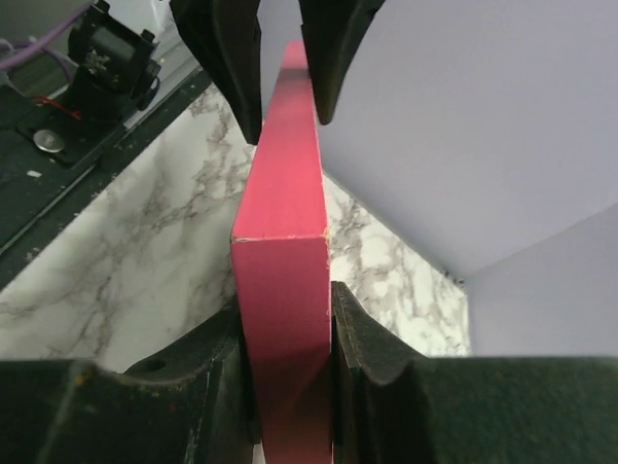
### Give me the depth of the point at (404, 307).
0.747 metres

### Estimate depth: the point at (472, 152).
0.753 metres

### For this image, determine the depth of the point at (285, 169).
0.108 metres

